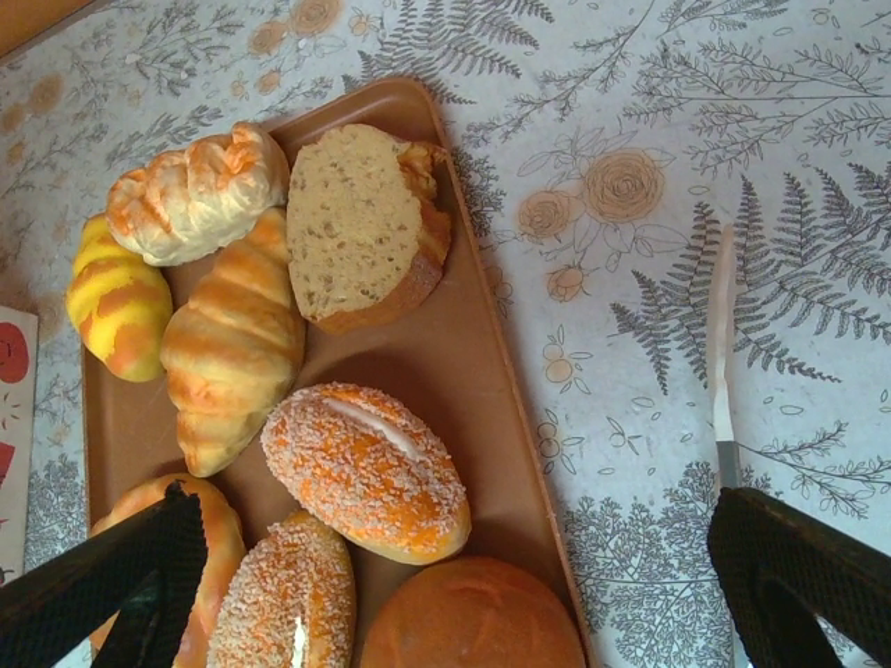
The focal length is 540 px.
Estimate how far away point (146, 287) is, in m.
0.33
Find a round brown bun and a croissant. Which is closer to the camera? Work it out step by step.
Round brown bun: at (471, 611), depth ≈ 20.8 cm
Croissant: at (233, 344), depth ≈ 26.7 cm
Compare the depths: 20.8 < 26.7
Closer to the camera: round brown bun
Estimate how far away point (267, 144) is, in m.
0.31
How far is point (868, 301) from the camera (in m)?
0.23
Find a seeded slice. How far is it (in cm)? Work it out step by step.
Position in the image: (369, 237)
Edge pixels: (368, 125), (368, 324)
Span in pixels = 324 - 125 = 199 px
Actual span ≈ 10.8 cm
Depth = focal length * actual span / span in pixels = 540 * 10.8 / 199 = 29.3 cm
